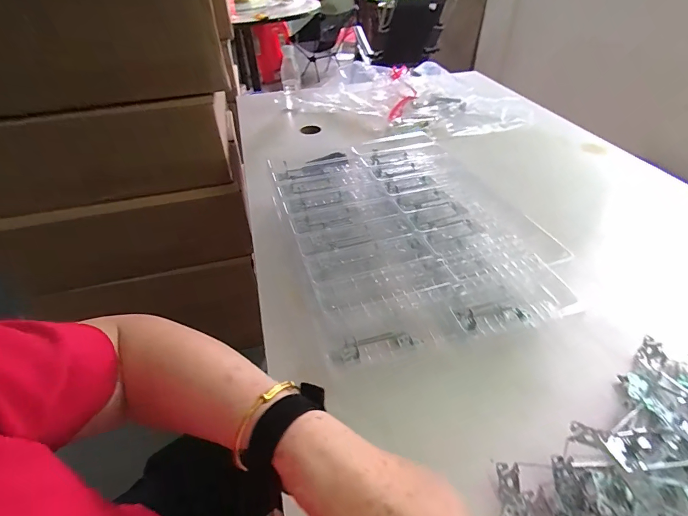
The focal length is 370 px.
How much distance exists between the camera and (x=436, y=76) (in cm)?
119.2

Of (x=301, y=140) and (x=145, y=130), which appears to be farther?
(x=301, y=140)

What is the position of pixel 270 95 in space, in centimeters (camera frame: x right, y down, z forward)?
(-22.7, -50.1, 115.5)

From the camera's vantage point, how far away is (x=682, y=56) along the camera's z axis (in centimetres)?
113.8

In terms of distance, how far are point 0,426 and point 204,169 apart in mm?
785

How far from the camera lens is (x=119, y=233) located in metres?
0.966

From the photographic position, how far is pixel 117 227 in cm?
95.8

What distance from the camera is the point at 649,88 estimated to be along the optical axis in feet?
3.991

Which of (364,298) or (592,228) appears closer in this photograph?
(364,298)

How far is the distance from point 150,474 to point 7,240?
70.8 centimetres

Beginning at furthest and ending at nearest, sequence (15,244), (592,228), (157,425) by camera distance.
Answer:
(15,244)
(592,228)
(157,425)

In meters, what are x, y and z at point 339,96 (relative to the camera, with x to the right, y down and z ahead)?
(-0.014, -0.487, 1.127)

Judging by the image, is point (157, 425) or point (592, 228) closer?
point (157, 425)

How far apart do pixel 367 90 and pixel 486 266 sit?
2.849 feet

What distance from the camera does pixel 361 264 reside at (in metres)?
0.528

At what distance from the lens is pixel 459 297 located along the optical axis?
0.477 metres

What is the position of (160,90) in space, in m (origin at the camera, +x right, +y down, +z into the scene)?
(-0.372, -0.338, 0.757)

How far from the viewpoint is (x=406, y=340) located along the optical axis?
45.8 cm

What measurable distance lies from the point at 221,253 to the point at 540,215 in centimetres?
81.5

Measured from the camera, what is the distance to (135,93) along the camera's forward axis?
755 millimetres

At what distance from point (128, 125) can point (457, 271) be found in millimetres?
706

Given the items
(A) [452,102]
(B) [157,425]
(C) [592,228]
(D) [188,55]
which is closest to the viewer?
(B) [157,425]

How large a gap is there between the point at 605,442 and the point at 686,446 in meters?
0.090
